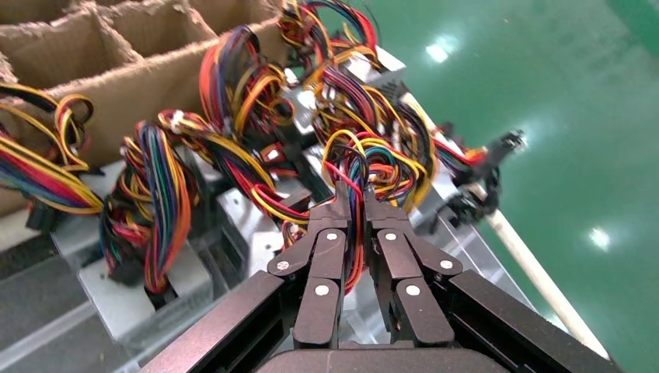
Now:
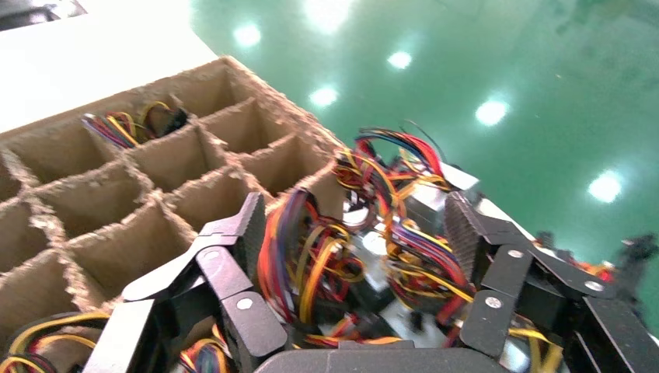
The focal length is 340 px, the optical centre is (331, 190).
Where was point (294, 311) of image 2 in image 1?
[231, 134]
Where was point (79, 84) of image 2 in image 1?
out of view
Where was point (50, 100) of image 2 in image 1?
out of view
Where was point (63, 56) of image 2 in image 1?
out of view
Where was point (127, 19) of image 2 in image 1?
out of view
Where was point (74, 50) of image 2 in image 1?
out of view
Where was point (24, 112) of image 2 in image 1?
out of view
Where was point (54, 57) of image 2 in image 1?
out of view
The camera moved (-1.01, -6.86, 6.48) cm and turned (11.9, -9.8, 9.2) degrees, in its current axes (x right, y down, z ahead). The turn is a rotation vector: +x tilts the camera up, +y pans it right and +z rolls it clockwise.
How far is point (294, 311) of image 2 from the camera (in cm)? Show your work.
Match in image 1: (231, 134)
Lens distortion: small
Corrected for the turn = (231, 134) rotated by (-11.9, 9.8, -9.2) degrees = (291, 217)
Disparity in y = 217 - 311 = -94 px
Pixels from centre = 217 - 190 = 27 px
Depth = (focal length · move down - pixels from centre · move ahead) / disparity = (340 · (-6.86) - 27 · 6.48) / (-94) = (-2332.4 - 174.96) / (-94) = -2507.36 / (-94) = 26.7 cm
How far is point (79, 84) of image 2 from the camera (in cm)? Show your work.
Match in image 1: out of view, so can't triangulate
Depth by eye ≈ 79.0 cm
